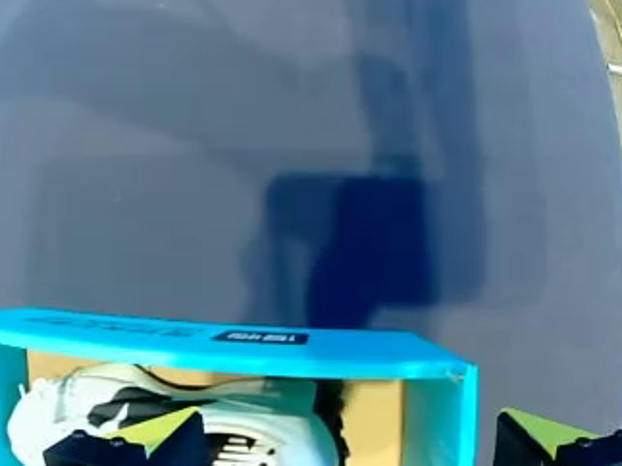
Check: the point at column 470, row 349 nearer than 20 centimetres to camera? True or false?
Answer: False
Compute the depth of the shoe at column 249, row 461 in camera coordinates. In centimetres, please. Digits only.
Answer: 24.6
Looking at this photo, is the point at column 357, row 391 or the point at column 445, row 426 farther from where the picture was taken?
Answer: point at column 357, row 391
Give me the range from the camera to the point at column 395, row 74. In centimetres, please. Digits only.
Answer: 34.4
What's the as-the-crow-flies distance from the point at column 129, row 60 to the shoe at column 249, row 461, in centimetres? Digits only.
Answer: 37.6
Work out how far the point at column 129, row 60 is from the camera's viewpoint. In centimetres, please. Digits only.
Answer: 35.8
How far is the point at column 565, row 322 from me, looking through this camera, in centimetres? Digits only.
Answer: 30.7
